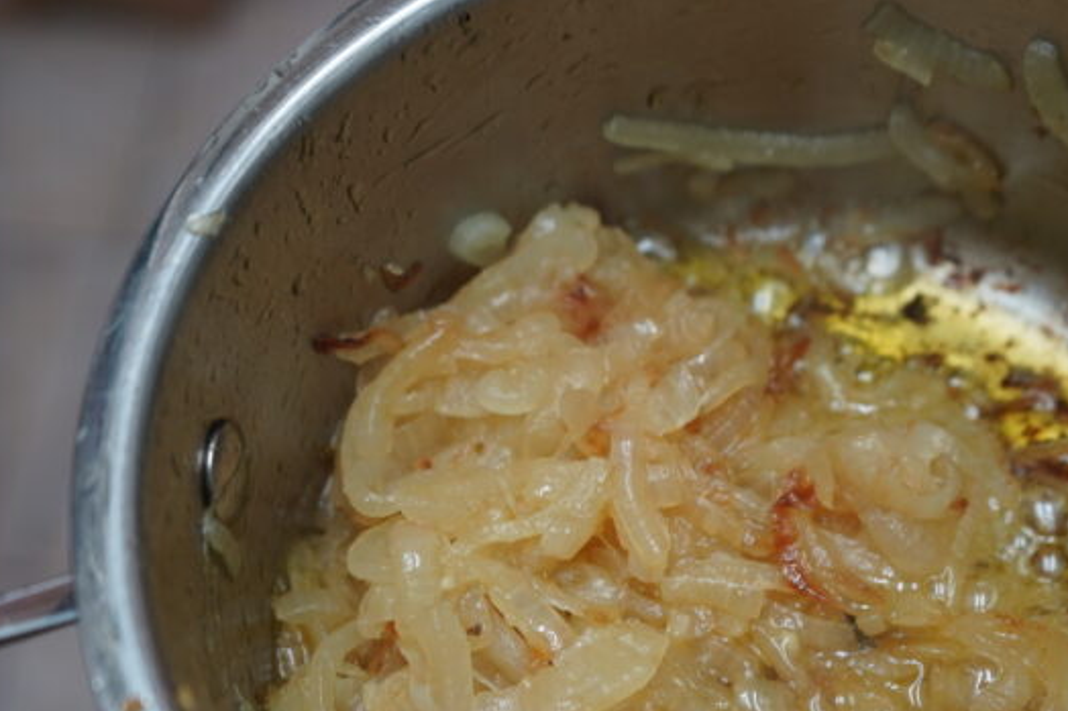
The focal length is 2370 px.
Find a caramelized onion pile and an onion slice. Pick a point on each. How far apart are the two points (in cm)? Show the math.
Caramelized onion pile: pixel (718, 693), depth ≈ 28.8 cm
Onion slice: pixel (749, 145), depth ≈ 31.4 cm
Difference across the image ≈ 7.2 cm
Depth difference = 31.4 - 28.8 = 2.6 cm
Total distance = √(difference across the image² + depth difference²) = √(7.2² + 2.6²) = 7.7 cm
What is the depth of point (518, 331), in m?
0.29
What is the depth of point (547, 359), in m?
0.29
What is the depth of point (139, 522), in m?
0.26
